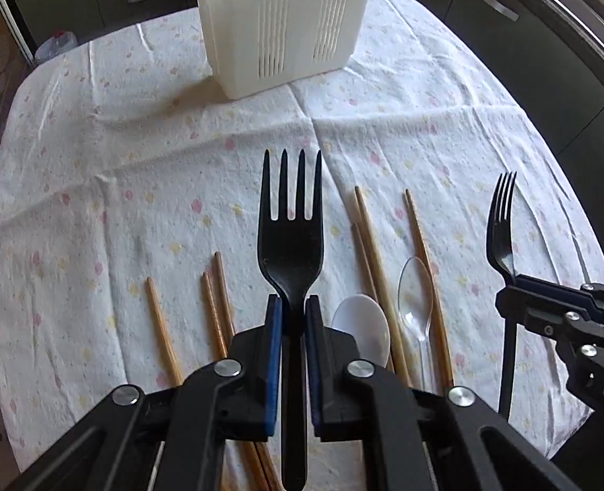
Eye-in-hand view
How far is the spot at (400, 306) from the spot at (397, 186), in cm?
9.6 cm
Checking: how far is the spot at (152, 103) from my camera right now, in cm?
26.1 cm
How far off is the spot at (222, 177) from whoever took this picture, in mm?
239 mm
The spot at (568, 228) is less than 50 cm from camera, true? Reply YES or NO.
YES
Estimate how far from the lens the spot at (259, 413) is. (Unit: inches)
2.8 in
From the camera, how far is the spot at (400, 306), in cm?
21.5 cm
